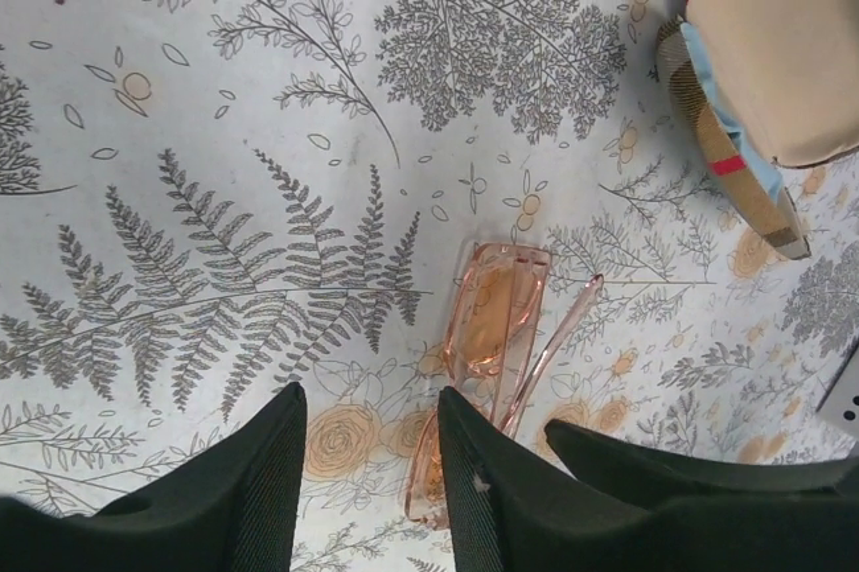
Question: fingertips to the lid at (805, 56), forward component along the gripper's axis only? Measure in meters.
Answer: 0.187 m ahead.

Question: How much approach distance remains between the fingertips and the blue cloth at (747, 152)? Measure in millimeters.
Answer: About 122 mm, forward only.

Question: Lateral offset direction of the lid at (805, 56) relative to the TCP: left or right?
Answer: right

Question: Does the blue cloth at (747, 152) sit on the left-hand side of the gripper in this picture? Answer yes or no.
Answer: no

